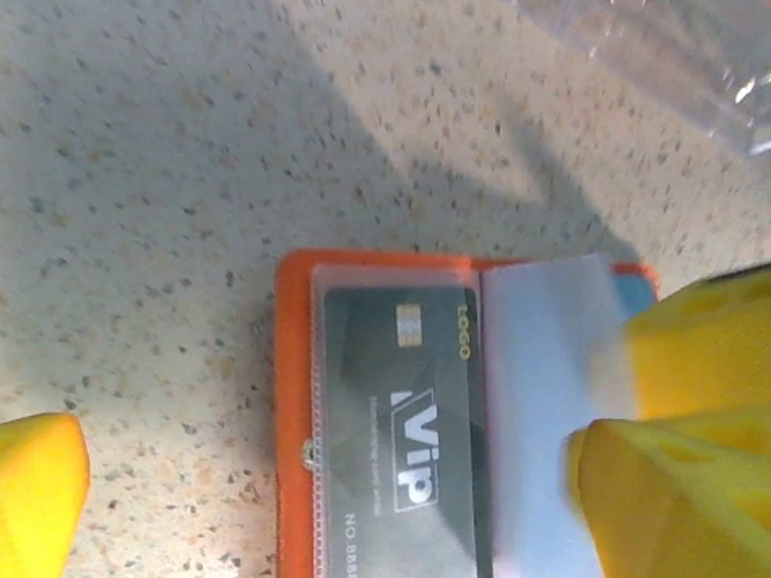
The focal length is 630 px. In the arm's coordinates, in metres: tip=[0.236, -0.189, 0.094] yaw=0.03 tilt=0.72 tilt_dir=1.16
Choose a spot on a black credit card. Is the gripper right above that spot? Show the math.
Black credit card: pixel (400, 366)
Where the gripper would land: (223, 393)
Error right in the picture ≈ 0.042 m
Error up in the picture ≈ 0.008 m
Picture right, in the arm's axes = (cos(yaw), sin(yaw)) = (cos(0.03), sin(0.03)) = (1.000, 0.030)
Picture up, in the arm's axes = (-sin(yaw), cos(yaw)) = (-0.030, 1.000)
Move = error right × picture right + error up × picture up = 0.042 × (1.000, 0.030) + 0.008 × (-0.030, 1.000) = (0.042, 0.009) m
Goal = tip + move = (0.236, -0.189) + (0.042, 0.009) = (0.278, -0.180) m
Distance to move = √(0.042² + 0.009²) = 0.043 m
Lined up (within 0.02 m)? 0.043 ≥ 0.02, so no
